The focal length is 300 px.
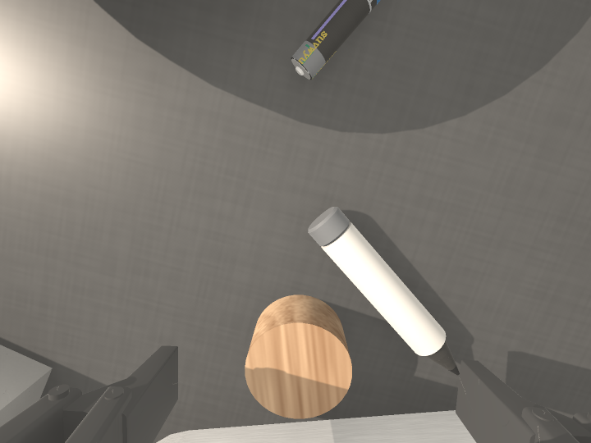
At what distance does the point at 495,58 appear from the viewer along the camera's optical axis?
113 mm

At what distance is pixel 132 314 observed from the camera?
13.5cm

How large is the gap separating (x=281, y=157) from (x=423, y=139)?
0.057m

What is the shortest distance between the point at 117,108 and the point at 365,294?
0.123 m

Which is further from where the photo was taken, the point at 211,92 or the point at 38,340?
the point at 38,340

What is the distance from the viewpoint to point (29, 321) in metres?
0.136

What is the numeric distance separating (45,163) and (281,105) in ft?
0.327

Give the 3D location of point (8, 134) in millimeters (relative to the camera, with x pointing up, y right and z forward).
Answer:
(35, -116, 121)

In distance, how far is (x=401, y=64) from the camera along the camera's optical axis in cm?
11.4

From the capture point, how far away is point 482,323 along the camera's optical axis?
132 mm

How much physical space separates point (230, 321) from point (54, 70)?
12.3 centimetres

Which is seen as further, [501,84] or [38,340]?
[38,340]

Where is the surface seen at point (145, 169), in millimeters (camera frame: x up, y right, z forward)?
(21, -61, 123)

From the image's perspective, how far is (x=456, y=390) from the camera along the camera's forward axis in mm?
138

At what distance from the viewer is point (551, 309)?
130 mm

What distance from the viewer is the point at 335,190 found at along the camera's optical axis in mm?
123
